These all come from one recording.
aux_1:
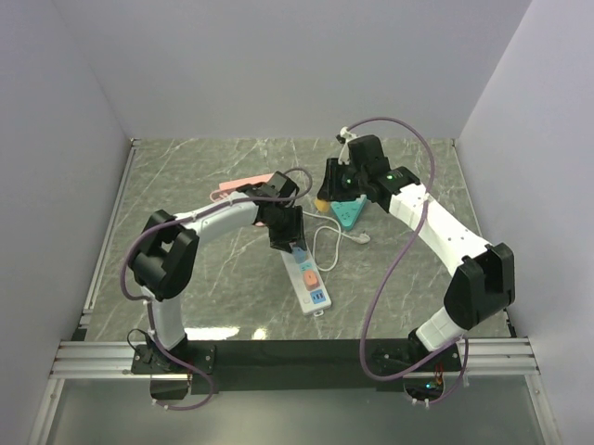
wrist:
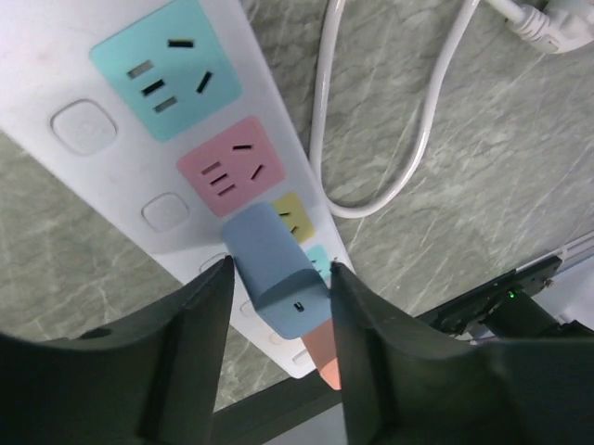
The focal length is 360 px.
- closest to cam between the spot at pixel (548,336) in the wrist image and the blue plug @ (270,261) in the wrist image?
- the blue plug @ (270,261) in the wrist image
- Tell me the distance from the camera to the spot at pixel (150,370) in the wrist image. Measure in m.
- 0.067 m
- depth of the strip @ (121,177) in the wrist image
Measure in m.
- 0.123 m
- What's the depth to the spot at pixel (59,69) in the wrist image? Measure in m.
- 0.097 m
